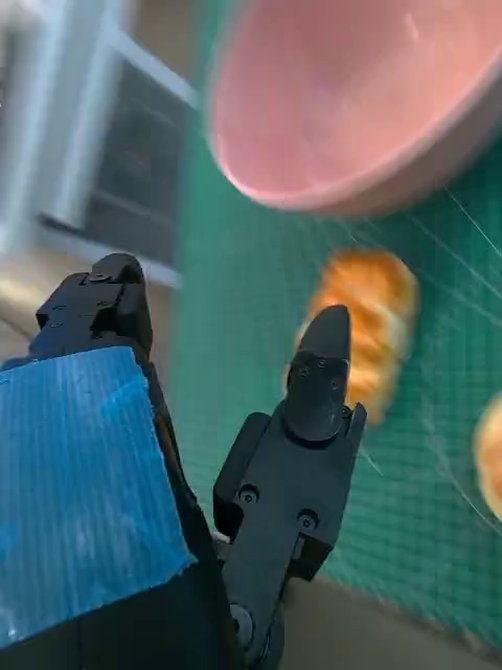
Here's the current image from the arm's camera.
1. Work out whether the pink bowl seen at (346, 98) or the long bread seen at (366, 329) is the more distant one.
The pink bowl.
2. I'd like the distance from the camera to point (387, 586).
0.242 m.
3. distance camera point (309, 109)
0.297 m.
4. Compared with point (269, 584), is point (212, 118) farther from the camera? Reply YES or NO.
YES.
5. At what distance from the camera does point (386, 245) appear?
0.272 m.
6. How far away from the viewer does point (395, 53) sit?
0.273 m.
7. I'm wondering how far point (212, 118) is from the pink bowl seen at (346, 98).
0.104 m.
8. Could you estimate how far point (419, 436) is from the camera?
0.242 m.
